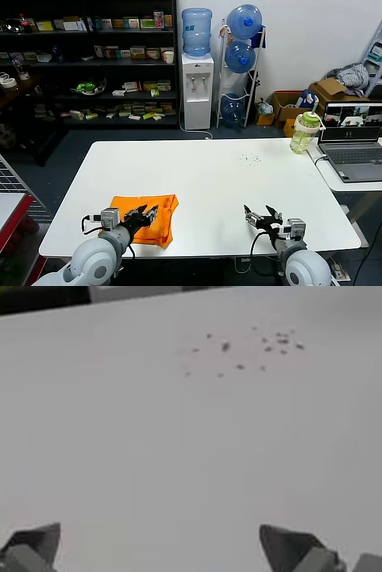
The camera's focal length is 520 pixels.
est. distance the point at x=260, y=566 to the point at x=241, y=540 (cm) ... 2.2
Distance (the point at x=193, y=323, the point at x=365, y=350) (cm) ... 17.9
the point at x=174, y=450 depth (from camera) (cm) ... 39.5
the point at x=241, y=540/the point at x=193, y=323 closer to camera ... point at x=241, y=540
